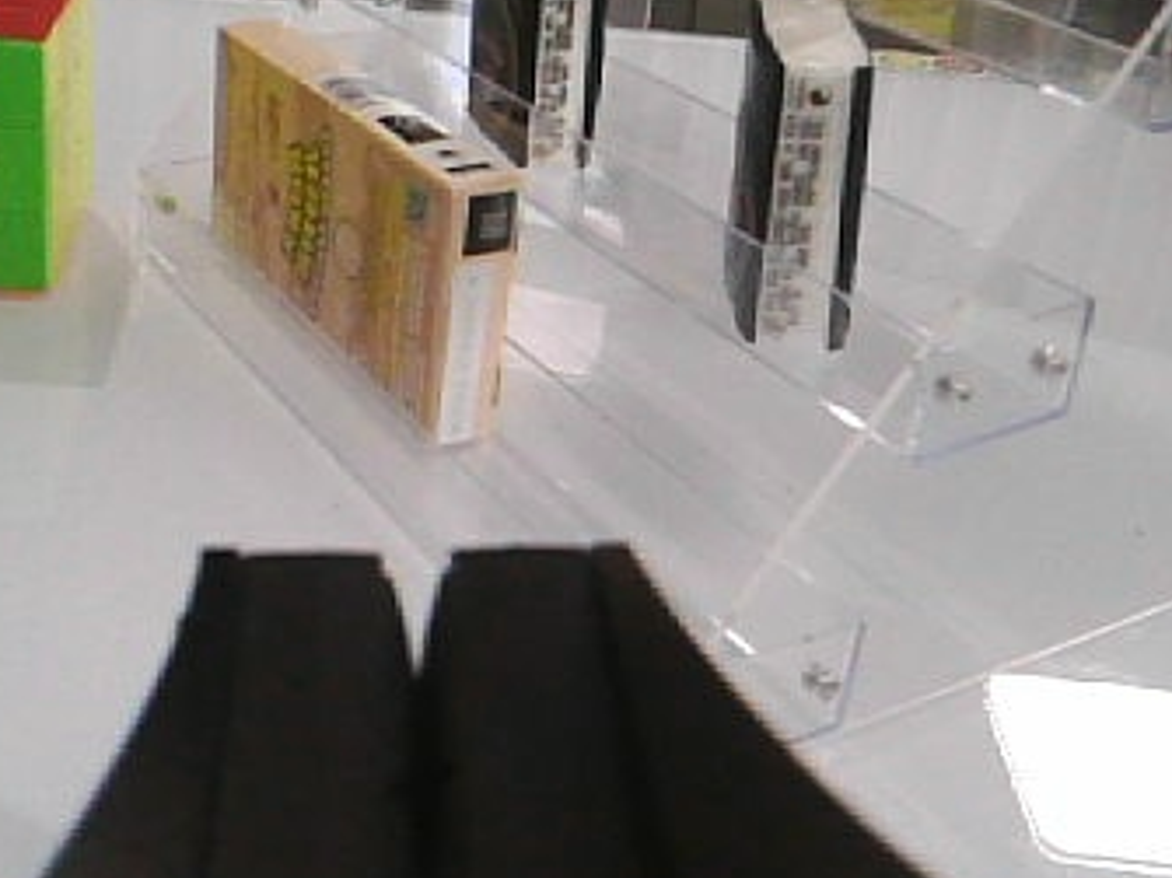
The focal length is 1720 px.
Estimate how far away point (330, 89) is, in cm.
53.3
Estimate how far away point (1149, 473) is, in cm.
52.9
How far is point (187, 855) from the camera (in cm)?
8.3
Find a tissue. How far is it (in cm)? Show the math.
Location: (802, 169)
Opposite edges: (731, 163), (864, 176)
Size in pixels = sqrt((864 - 731)^2 + (176 - 163)^2) = 134 px
True size ≈ 3.4 cm
Distance from the camera = focal length * true size / size in pixels = 1720 * 3.4 / 134 = 43.6 cm
